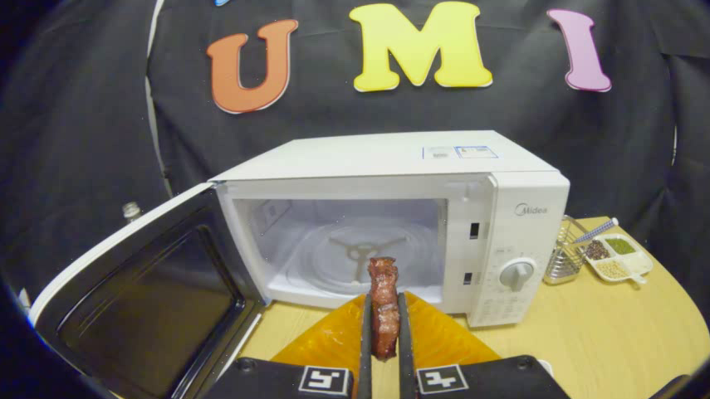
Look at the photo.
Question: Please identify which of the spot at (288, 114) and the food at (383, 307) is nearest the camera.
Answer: The food at (383, 307) sits closer.

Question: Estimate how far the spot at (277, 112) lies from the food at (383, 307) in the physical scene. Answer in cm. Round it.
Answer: ~70 cm

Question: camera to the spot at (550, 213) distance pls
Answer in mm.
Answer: 206 mm, roughly.

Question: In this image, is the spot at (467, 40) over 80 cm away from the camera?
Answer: no

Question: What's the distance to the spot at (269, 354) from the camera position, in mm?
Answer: Roughly 297 mm.

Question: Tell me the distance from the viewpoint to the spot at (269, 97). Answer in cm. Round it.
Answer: Close to 67 cm.

